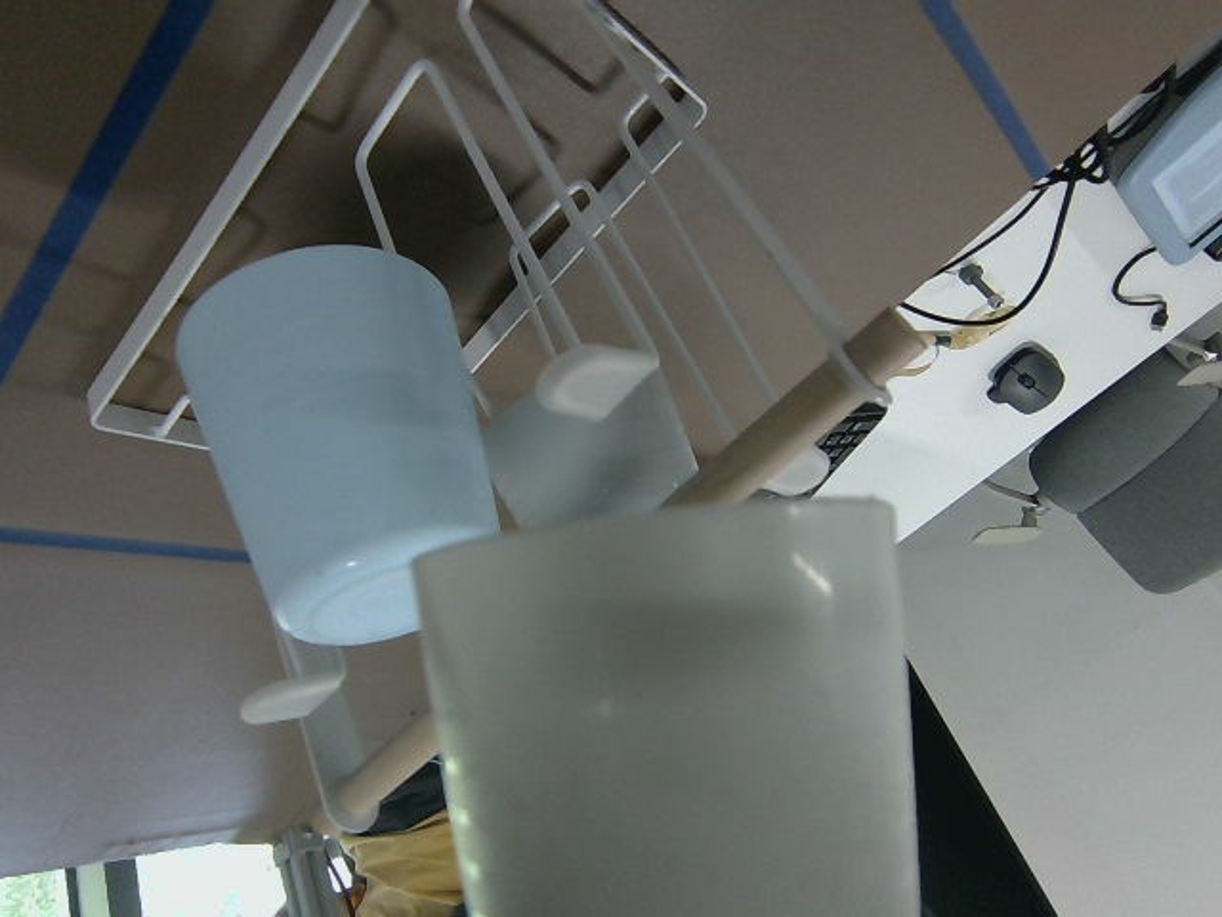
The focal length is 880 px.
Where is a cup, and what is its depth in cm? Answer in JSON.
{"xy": [669, 688], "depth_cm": 10.2}
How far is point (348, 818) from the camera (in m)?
0.288
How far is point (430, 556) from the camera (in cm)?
12.0
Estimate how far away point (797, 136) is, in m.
0.380
